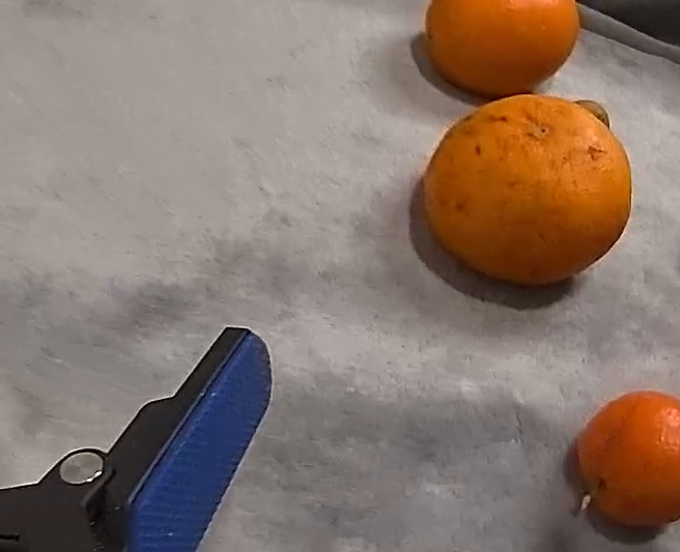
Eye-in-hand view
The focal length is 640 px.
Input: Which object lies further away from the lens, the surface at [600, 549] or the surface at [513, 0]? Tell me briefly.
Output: The surface at [513, 0] lies farther out.
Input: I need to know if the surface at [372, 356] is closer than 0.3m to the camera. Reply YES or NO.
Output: YES
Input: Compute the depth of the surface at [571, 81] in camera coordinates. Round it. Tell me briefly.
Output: It's roughly 0.30m from the lens.
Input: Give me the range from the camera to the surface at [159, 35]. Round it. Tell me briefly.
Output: About 0.26m.
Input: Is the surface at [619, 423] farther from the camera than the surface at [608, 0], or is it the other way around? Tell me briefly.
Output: The surface at [608, 0], by depth.
